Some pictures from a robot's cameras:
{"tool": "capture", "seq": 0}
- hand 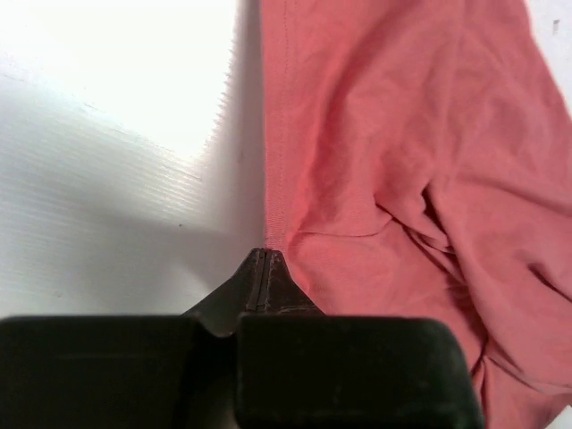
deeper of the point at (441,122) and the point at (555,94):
the point at (555,94)
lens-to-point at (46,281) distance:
7.2 inches
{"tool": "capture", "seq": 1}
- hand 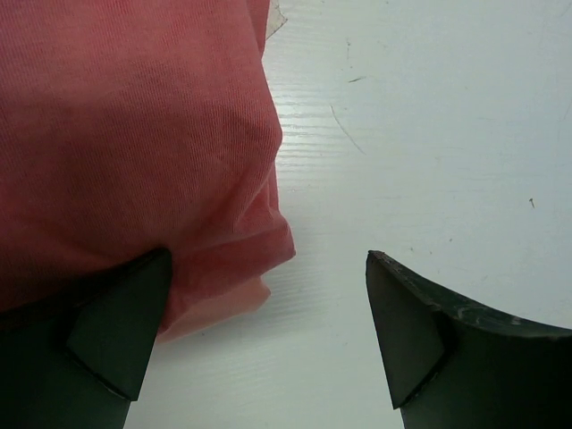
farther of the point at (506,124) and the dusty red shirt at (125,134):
the point at (506,124)
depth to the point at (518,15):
10.3 inches
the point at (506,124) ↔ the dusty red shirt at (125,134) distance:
11.3 inches
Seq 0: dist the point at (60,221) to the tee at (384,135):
7.4 inches
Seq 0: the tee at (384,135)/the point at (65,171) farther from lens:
the tee at (384,135)
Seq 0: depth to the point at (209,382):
2.0 inches
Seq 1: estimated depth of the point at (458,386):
2.8 inches
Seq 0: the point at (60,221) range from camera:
7.0 inches
